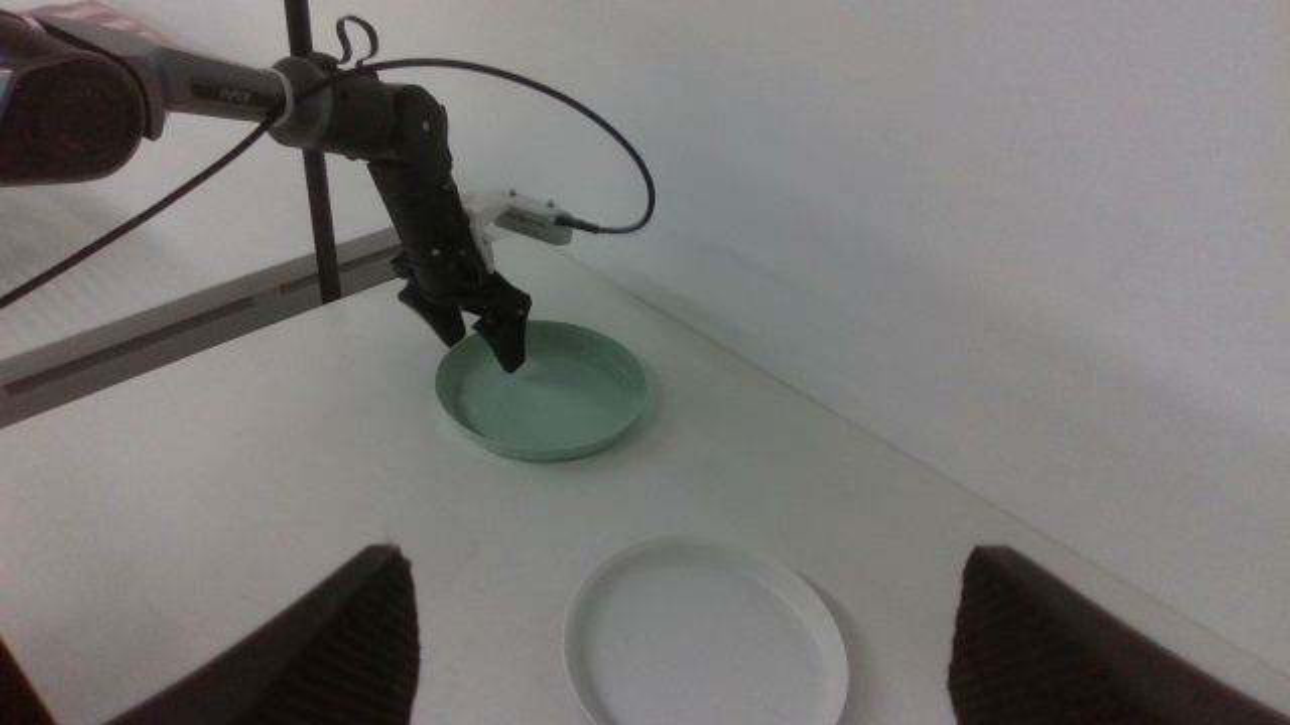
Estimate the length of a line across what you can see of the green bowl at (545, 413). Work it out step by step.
Physical span ≈ 18.0 cm
Edge pixels: (438, 390), (648, 390)
Span in pixels = 648 - 438 = 210 px
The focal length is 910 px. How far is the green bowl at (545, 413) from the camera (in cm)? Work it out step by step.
Depth = focal length × physical span / span in pixels = 910 × 18.0 / 210 = 78.0 cm
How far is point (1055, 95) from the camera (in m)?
0.569
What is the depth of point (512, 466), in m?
0.725
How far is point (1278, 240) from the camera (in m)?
0.516
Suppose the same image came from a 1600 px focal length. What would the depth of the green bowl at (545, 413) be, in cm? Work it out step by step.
Depth = focal length × physical span / span in pixels = 1600 × 18.0 / 210 = 137.1 cm
